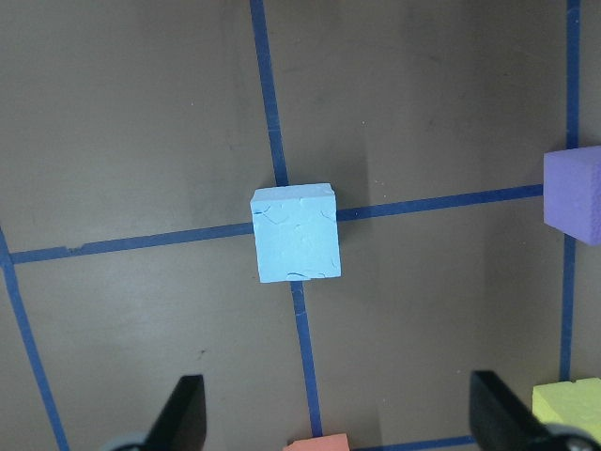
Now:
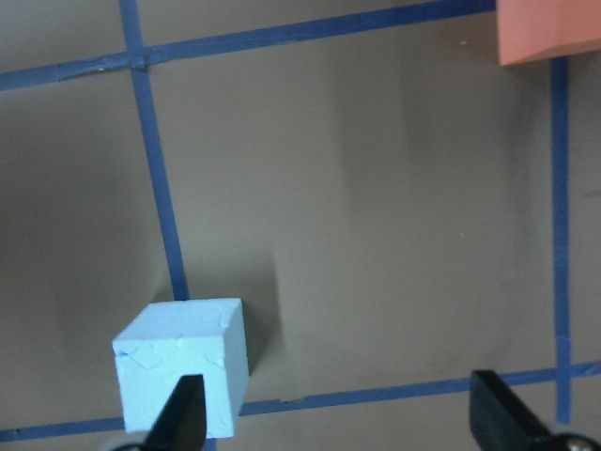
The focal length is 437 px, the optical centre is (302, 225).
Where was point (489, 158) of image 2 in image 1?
[205, 38]
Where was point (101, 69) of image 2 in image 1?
out of view
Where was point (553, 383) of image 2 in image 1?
hidden
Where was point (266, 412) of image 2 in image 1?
[52, 257]
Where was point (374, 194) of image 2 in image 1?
[116, 69]
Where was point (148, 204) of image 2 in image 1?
out of view
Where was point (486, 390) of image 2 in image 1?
on the gripper
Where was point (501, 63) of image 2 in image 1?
out of view
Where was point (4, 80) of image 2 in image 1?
out of view
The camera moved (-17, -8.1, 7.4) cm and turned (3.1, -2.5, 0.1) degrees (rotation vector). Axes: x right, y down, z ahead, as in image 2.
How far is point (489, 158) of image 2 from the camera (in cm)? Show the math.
In image 1: (205, 38)
Lens distortion: small
Corrected for the turn = (205, 38) rotated by (-3.1, 2.5, -0.1) degrees = (226, 67)
Disparity in x = 226 − 489 = -263 px
Pixels from centre = 226 − 302 = -76 px
Depth = (focal length × move right − pixels from centre × move ahead) ÷ disparity = (437 × (-17) − (-76) × 7.4) ÷ (-263) = (-7429 − (-562.4)) ÷ (-263) = -6866.6 ÷ (-263) = 26.1 cm
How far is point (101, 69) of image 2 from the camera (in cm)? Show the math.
In image 1: out of view, so can't triangulate
Depth ≈ 25.6 cm
